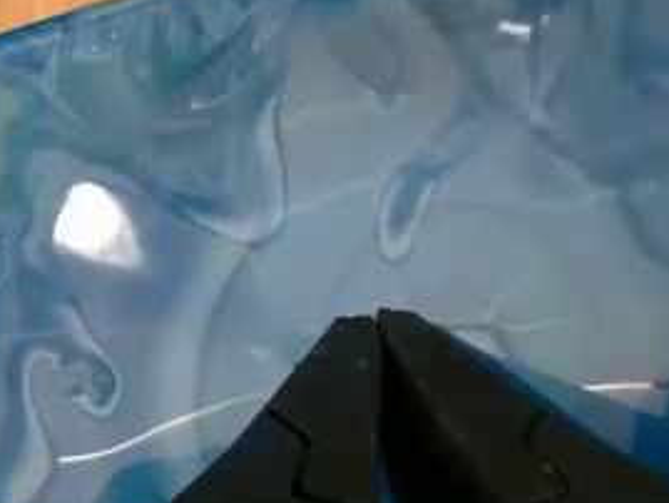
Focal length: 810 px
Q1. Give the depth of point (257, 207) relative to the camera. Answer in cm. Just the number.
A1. 13.7

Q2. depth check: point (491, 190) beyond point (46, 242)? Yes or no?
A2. no

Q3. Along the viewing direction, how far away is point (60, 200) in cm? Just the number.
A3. 14.8

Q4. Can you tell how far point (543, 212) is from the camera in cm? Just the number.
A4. 12.2

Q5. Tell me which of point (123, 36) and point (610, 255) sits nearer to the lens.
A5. point (610, 255)

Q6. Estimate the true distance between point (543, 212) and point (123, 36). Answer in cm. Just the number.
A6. 8.5

